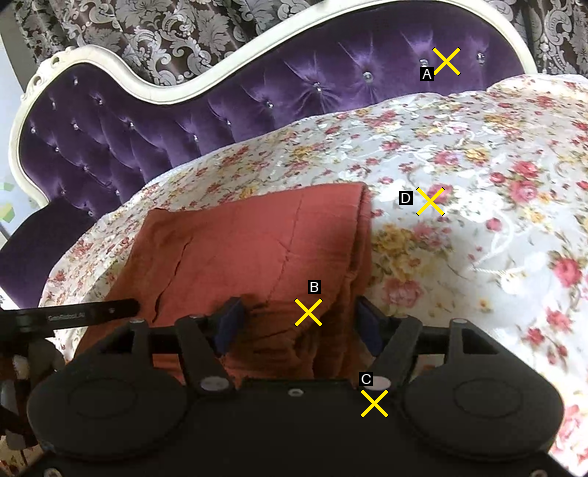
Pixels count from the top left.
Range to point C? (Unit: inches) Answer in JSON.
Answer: {"result_in": 2.0}
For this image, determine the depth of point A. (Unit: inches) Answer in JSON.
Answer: {"result_in": 11.9}
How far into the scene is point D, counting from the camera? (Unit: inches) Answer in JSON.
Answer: {"result_in": 7.2}
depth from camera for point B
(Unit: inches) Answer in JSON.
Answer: {"result_in": 5.1}
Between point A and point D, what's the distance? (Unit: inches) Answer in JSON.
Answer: {"result_in": 11.8}
